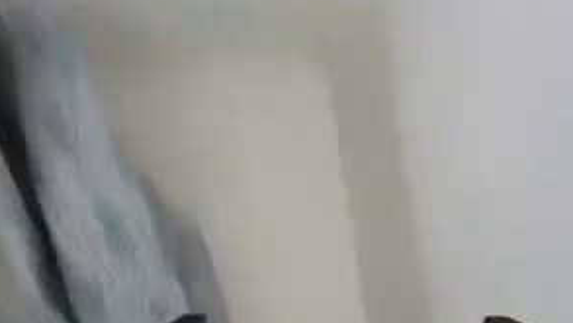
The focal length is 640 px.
- is the camera less than 100 mm away from pixel x=480, y=139
- No.
- Estimate the distance between the camera and pixel x=315, y=181.
- 325 mm.
- What's the distance between pixel x=480, y=139 and pixel x=241, y=239?
- 124 mm.
- What's the camera's distance to pixel x=362, y=257?
- 325 mm.
- Distance of pixel x=241, y=239 from the lens?
- 311 mm.
- Checking: how far is pixel x=478, y=149 from my camera right now?
- 304 mm.
- depth of pixel x=356, y=288
- 323 mm.
- Quick check: how far is pixel x=362, y=257 from pixel x=548, y=69?
- 124 mm.
